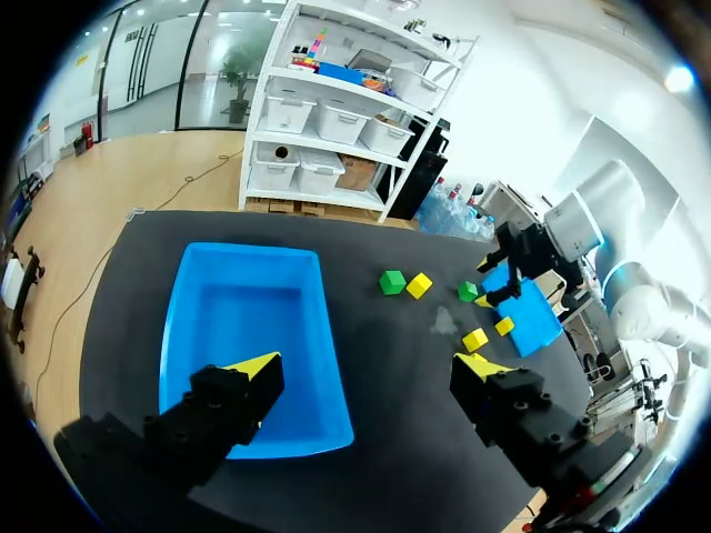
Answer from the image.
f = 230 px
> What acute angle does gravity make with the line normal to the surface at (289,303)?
1 deg
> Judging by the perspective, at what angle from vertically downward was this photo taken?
47 deg
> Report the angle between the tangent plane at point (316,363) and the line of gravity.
6 deg
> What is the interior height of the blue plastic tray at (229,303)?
66 mm
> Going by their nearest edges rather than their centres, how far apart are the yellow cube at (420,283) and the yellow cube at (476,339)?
110 mm
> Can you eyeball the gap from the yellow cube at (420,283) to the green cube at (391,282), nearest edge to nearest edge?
23 mm
